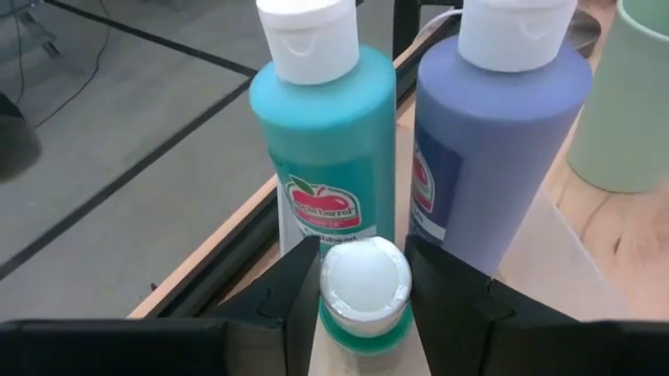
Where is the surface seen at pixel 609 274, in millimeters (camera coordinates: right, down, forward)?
(157, 48, 192)

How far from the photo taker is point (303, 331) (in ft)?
0.239

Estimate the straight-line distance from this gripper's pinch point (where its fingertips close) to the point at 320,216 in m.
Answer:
0.032

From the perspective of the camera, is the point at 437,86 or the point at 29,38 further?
the point at 29,38

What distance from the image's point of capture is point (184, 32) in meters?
2.495

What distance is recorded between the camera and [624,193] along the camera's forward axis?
22.3 centimetres

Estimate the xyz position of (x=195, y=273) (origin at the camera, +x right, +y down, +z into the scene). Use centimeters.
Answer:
(-8.8, 5.1, 21.2)

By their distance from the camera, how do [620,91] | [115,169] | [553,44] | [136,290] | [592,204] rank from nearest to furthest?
[553,44] → [620,91] → [592,204] → [136,290] → [115,169]

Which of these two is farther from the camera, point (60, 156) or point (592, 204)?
point (60, 156)

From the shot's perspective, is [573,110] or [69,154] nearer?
[573,110]

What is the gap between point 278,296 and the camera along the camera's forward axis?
0.214 ft

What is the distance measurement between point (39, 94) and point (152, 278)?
1861 mm

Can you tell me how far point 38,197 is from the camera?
159.3 cm

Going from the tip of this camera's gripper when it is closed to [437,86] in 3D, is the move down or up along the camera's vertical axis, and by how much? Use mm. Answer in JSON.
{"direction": "up", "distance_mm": 51}

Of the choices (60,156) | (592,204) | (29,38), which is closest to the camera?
(592,204)

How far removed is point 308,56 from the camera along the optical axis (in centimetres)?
9.4

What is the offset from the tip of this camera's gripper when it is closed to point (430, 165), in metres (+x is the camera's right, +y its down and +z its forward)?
(0.023, -0.028, 0.012)

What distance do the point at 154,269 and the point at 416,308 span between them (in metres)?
1.390

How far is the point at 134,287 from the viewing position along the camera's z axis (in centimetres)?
122.7

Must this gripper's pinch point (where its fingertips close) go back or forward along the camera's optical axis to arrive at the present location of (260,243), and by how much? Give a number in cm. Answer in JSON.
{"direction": "forward", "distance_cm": 11.6}

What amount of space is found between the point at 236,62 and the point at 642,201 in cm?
222.8

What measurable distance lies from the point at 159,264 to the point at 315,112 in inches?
54.40

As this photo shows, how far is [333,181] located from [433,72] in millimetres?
48

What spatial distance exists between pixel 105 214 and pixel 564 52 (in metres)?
1.749

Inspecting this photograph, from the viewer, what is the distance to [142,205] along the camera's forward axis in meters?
1.470

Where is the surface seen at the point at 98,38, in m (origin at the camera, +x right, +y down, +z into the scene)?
(-1.877, -1.210, 2.641)

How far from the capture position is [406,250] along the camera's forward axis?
0.103m
